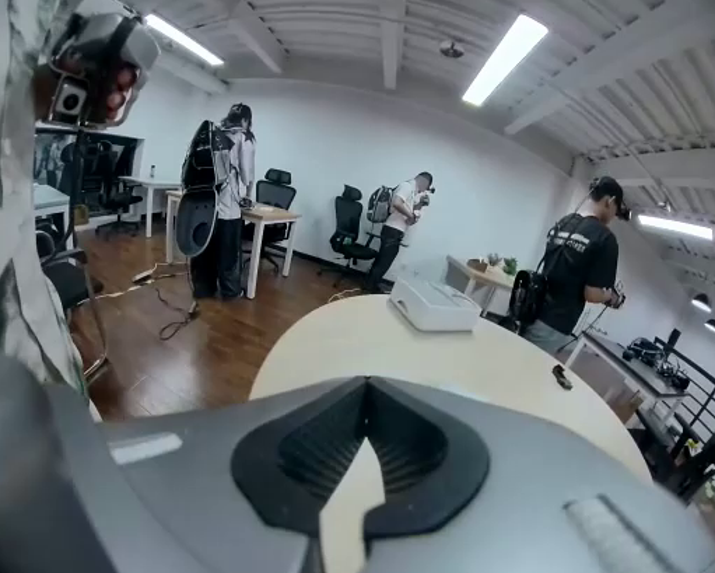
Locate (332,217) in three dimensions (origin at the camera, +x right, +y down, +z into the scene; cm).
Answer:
(-36.7, -98.5, 293.7)

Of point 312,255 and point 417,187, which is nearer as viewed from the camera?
point 417,187

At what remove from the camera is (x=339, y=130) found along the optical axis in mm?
2498

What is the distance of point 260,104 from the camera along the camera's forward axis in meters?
2.484

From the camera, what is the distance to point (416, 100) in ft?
6.943

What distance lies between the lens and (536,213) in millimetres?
2416

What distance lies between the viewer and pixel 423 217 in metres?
2.738

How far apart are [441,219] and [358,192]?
3.913ft

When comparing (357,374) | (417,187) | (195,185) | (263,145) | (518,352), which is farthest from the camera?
(263,145)

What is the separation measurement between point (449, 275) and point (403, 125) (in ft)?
7.181

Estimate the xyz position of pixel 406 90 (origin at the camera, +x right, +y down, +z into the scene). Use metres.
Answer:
(0.617, -2.554, 2.081)

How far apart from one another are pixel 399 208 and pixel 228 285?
1.859 metres

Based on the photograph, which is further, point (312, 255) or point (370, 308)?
point (312, 255)

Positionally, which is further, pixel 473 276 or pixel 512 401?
pixel 473 276

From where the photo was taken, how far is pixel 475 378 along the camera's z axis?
1.408 feet

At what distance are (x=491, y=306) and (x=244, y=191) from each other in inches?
140.56

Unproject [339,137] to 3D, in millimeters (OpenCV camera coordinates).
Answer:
(-269, -2043, 2533)

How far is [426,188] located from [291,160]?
195.8 cm

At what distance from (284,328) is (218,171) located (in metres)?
1.208

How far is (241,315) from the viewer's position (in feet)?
5.150

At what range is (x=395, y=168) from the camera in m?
2.576

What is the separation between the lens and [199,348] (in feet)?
3.762

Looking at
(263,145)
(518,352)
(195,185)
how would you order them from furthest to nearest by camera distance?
(263,145)
(195,185)
(518,352)
